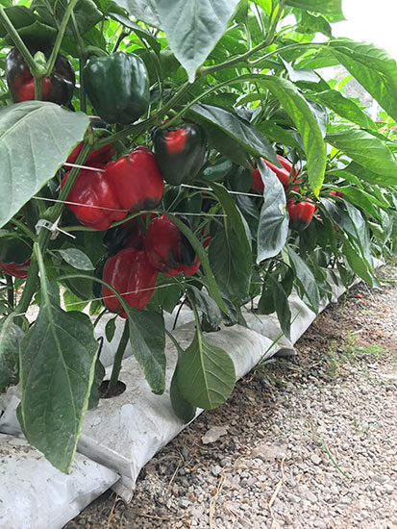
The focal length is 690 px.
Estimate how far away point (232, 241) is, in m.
1.035
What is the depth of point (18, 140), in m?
0.620
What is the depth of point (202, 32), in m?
0.593
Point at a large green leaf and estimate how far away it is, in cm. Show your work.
Location: (56, 377)
Edge pixels: (42, 269), (54, 466)
Span in the image = √((54 - 42)² + (466 - 269)²) = 197 px
True span ≈ 21.7 cm
Distance = focal length · true span / span in the image = 690 · 21.7 / 197 = 76.0 cm
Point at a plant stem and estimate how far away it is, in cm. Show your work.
Location: (46, 232)
Edge pixels: (17, 313), (85, 143)
Span in the image = √((85 - 17)² + (313 - 143)²) = 183 px
True span ≈ 21.8 cm
Distance = focal length · true span / span in the image = 690 · 21.8 / 183 = 82.2 cm
